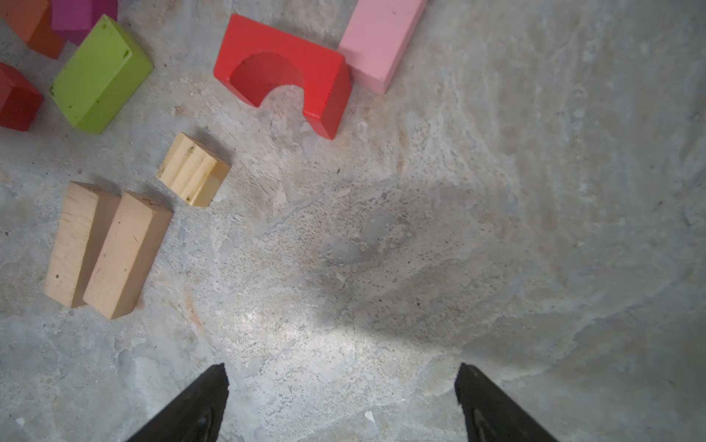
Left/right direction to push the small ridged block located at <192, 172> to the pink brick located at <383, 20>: right.
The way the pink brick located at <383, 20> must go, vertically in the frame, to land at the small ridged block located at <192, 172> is down.
